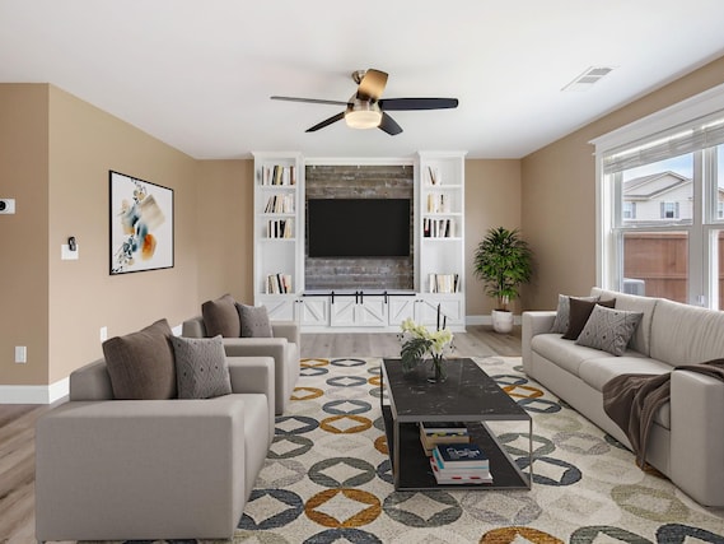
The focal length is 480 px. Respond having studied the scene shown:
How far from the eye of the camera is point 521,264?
6946 millimetres

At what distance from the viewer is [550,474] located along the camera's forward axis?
2.58 metres

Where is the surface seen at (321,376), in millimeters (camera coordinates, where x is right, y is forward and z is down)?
(-390, 4582, 997)

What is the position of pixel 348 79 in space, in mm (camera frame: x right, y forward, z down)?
(-115, 3919, -1570)

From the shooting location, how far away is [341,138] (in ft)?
19.8

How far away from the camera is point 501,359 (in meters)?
5.25

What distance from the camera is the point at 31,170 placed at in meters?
3.84

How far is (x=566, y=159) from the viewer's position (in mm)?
6059

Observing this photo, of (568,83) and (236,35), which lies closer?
(236,35)

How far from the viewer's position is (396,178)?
24.4 feet

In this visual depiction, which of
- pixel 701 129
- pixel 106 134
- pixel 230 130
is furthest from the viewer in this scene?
pixel 230 130

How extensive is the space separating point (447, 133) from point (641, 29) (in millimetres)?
2887

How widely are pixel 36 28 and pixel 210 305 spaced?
2052mm

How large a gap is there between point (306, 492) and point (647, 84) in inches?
164

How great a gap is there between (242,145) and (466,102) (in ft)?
10.5

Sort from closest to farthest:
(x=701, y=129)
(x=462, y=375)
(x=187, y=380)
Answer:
(x=187, y=380)
(x=462, y=375)
(x=701, y=129)

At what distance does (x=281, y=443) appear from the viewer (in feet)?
9.79

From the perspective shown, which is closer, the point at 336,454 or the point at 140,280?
the point at 336,454

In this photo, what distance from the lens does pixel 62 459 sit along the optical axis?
73.8 inches

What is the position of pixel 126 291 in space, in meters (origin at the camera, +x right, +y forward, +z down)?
(-2.52, 5.11, 0.20)

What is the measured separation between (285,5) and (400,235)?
4.87 meters

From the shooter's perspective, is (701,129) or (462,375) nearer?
(462,375)

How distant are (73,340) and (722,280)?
536 cm
